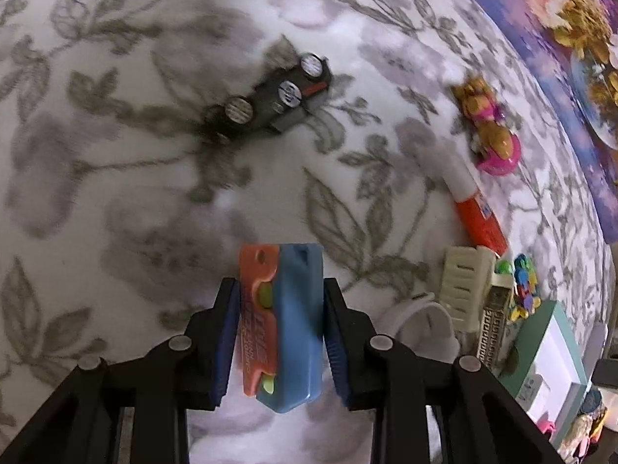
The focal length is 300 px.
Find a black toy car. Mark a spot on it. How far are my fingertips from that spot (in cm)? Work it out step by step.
Where the fingertips would meet: pixel (275, 288), depth ≈ 13.1 cm
Black toy car: pixel (278, 103), depth ≈ 12.4 cm
Ahead = object depth − fingertip depth = 12.4 − 13.1 = -0.7 cm
Right of the fingertips ≈ 0.1 cm
Down from the fingertips ≈ -8.0 cm
Distance = √(ahead² + right² + down²) = √((-0.7)² + 0.1² + (-8.0)²) = 8.0 cm
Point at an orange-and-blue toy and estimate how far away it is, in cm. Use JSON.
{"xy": [281, 279], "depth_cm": 10.4}
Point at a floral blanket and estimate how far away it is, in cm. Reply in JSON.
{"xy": [63, 216], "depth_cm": 11.8}
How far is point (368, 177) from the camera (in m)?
0.16
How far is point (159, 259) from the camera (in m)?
0.13
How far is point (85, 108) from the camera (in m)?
0.13
